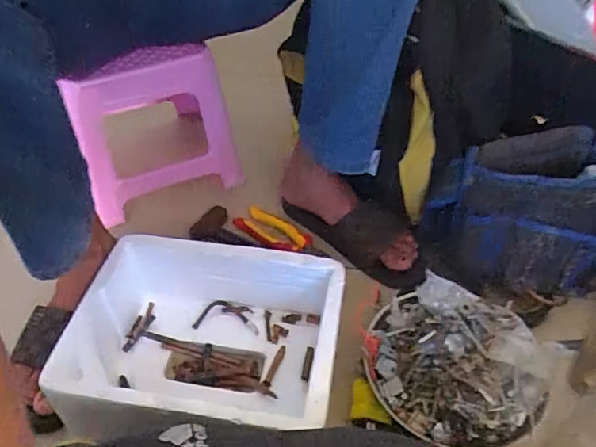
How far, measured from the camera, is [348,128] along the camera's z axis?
746mm

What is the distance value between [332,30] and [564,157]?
1.247ft

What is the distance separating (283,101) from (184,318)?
2.025 feet

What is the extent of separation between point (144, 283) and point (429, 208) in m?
0.425

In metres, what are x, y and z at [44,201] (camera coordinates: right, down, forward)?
(-0.263, -0.023, 0.525)

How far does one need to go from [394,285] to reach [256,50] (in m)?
0.528

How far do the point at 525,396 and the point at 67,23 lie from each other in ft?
2.385

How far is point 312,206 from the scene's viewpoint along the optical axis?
851mm

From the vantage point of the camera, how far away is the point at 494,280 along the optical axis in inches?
28.89

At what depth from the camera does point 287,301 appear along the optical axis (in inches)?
27.44

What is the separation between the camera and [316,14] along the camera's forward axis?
0.660 m

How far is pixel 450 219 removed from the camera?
2.434 ft

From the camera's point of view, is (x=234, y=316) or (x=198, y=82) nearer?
(x=234, y=316)

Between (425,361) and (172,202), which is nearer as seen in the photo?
(425,361)

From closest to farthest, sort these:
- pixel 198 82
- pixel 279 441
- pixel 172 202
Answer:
pixel 279 441 < pixel 198 82 < pixel 172 202

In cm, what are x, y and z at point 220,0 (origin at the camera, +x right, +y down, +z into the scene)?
(-11.2, -32.4, 74.3)

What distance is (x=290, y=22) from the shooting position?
83.6cm

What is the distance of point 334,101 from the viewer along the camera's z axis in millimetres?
745

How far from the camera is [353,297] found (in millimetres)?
792

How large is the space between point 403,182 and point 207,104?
34.1 centimetres

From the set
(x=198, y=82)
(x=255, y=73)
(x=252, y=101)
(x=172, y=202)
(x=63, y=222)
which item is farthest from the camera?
(x=252, y=101)

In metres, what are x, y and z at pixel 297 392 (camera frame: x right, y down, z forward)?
(-0.001, 0.207, 0.627)

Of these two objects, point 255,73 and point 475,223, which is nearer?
point 475,223
